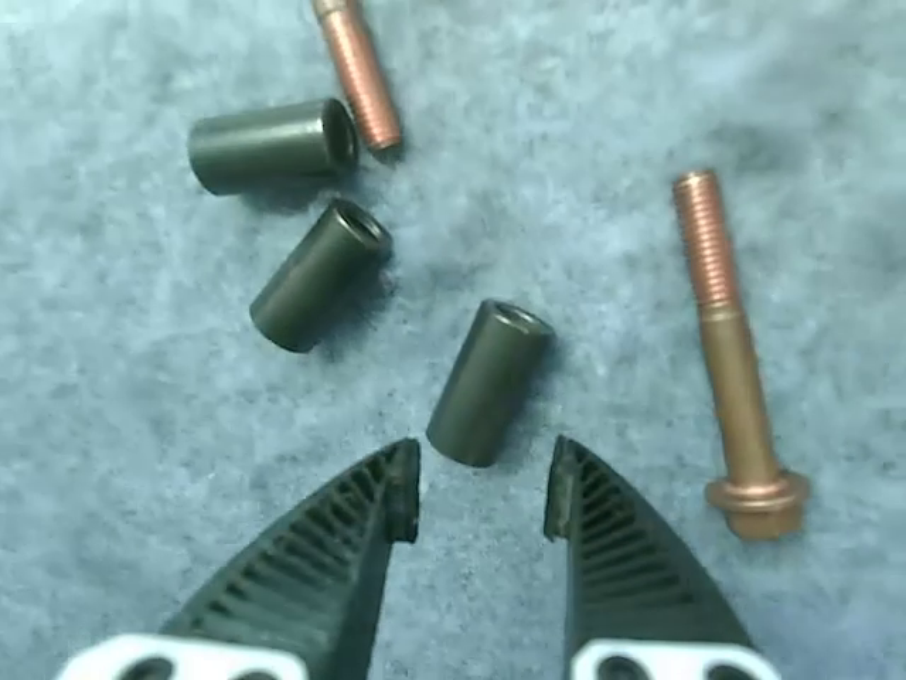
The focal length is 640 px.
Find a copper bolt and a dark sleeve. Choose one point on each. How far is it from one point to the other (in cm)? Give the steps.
Copper bolt: pixel (729, 354), depth ≈ 12.8 cm
Dark sleeve: pixel (489, 383), depth ≈ 13.7 cm
Gap in the image plane ≈ 4.8 cm
Depth gap = 13.7 - 12.8 = 0.9 cm
Straight-line distance = √(gap in the image plane² + depth gap²) = √(4.8² + 0.9²) = 4.9 cm
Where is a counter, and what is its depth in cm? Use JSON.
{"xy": [128, 425], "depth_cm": 18.2}
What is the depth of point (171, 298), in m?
0.170
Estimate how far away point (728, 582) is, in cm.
14.4
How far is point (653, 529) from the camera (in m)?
0.102
